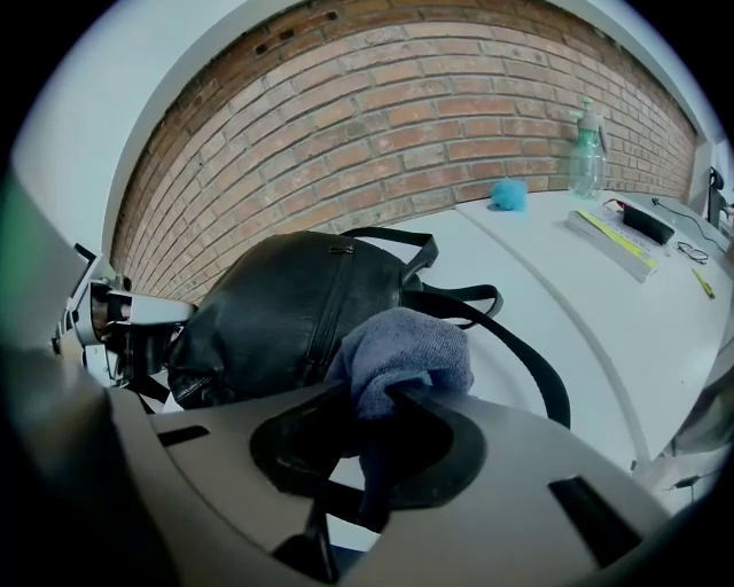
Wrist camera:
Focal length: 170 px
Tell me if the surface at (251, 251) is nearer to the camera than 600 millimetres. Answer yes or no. yes
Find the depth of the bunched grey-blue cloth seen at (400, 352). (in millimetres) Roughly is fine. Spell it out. eighty-eight millimetres
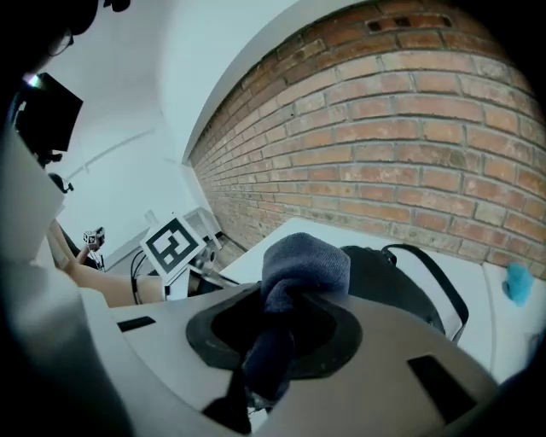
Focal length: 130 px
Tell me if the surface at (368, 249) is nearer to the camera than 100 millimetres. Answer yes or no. no
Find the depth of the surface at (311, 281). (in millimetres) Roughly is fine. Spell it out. eighty-eight millimetres
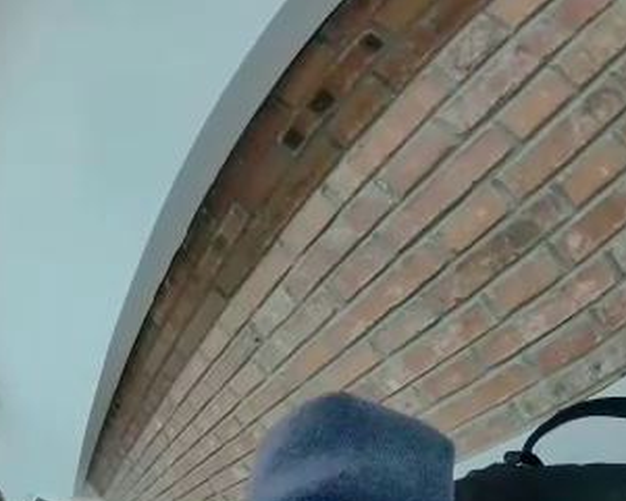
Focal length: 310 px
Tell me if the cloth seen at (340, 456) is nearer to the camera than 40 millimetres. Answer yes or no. no
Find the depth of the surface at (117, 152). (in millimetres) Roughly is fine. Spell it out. five hundred twenty-nine millimetres
